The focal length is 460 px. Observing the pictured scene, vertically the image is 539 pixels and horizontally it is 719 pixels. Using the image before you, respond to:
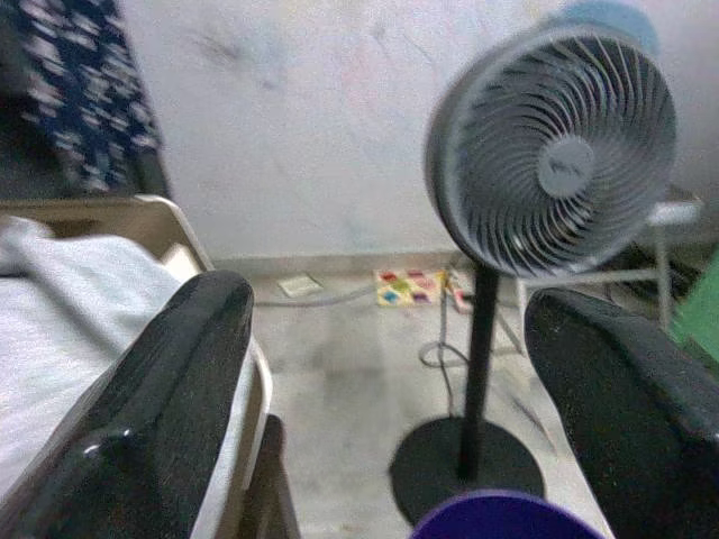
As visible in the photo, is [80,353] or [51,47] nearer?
[80,353]

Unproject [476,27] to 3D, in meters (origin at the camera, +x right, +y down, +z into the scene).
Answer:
(0.297, -0.624, 1.168)

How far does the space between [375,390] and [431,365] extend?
0.161 meters

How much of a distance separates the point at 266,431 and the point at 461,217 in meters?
0.295

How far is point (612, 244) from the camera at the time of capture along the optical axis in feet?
1.609

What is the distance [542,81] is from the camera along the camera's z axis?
419 mm

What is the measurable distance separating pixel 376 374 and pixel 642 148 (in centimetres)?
80.4

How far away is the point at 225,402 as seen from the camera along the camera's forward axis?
3.39 inches

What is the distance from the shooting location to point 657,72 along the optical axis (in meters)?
0.428

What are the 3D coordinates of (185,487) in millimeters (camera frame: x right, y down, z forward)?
(-27, 33, 69)

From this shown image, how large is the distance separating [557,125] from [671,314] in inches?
36.64

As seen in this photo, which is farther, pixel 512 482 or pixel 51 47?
pixel 512 482

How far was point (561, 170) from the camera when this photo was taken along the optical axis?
1.472 feet

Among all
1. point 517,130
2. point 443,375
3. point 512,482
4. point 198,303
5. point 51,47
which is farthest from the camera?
point 443,375

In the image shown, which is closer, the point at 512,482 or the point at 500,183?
the point at 500,183

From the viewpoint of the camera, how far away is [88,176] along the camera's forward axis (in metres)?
0.803

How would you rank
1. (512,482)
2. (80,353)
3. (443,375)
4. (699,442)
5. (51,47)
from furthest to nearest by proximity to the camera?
(443,375) > (512,482) > (51,47) > (80,353) > (699,442)

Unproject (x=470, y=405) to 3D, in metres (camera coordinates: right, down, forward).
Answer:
(0.184, 0.231, 0.775)

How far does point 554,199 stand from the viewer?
1.538 feet

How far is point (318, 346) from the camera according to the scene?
121.8cm

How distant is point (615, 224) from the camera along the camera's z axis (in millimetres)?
486

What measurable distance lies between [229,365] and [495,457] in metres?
0.935

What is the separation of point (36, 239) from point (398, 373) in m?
0.984
